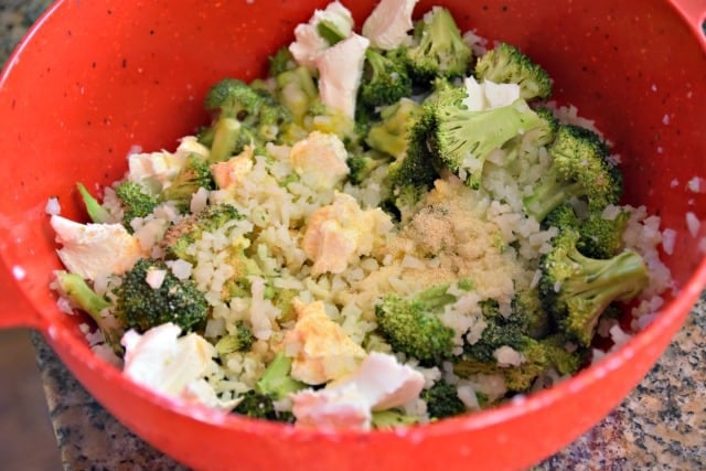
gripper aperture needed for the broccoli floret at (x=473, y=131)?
Around 3.7 centimeters
